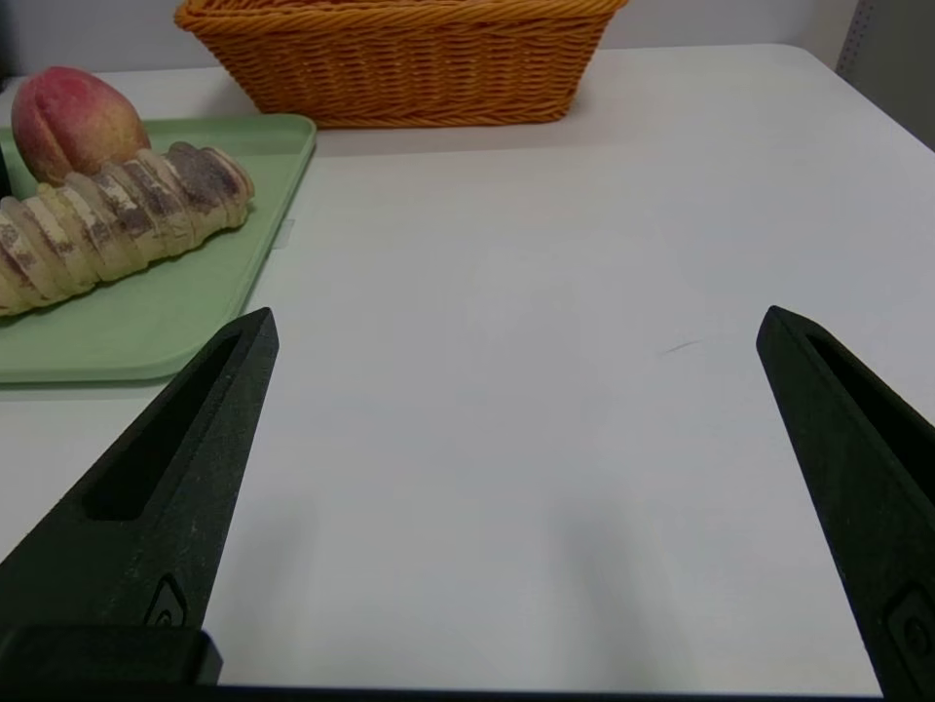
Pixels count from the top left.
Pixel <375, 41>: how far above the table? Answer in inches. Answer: 2.6 in
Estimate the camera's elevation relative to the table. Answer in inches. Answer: 7.3 in
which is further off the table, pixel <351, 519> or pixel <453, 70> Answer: pixel <453, 70>
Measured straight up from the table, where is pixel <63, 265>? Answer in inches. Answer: 0.9 in
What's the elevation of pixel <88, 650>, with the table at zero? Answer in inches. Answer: 5.1 in
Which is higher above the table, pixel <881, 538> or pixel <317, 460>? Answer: pixel <881, 538>
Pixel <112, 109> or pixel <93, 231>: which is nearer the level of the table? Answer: pixel <93, 231>
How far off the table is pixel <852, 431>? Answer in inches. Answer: 4.5 in
